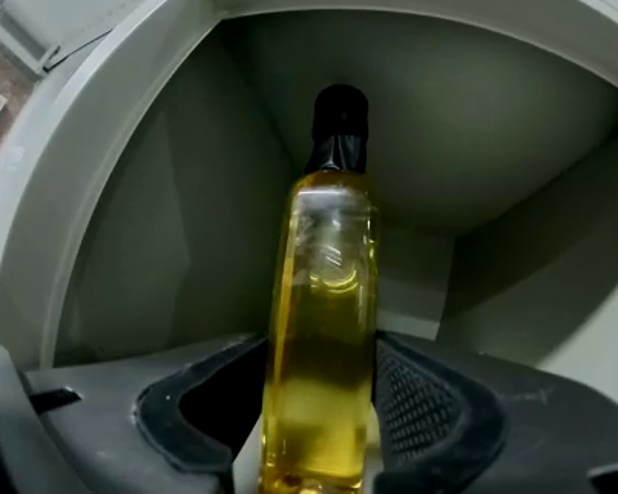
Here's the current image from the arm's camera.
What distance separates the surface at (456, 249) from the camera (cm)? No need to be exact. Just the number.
38

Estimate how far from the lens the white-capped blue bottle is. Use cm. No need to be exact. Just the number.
not in view

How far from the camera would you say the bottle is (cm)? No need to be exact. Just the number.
9

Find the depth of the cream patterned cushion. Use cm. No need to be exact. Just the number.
not in the image

